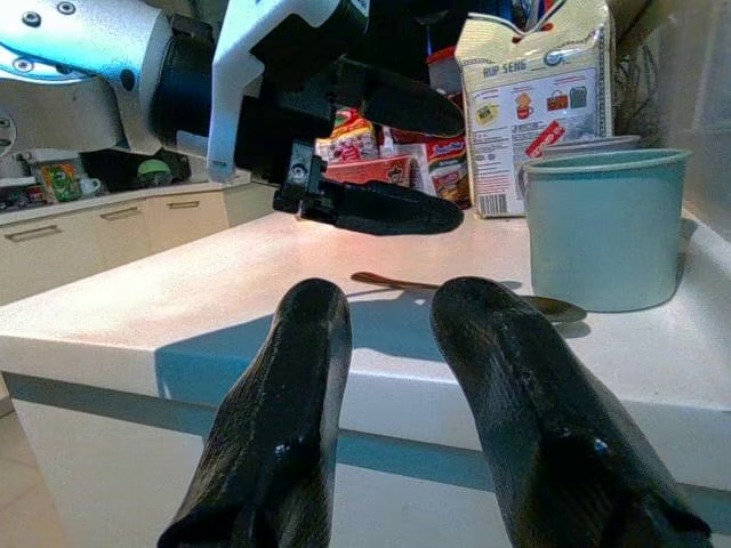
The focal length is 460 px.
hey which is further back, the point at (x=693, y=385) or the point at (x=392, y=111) The point at (x=392, y=111)
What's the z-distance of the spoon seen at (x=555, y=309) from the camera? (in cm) 24.7 centimetres
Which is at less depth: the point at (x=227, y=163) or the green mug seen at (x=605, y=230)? The point at (x=227, y=163)
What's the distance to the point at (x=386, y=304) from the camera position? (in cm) 31.2 centimetres
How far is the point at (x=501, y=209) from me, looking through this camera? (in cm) 53.3 centimetres
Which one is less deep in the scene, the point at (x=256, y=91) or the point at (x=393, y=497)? The point at (x=256, y=91)
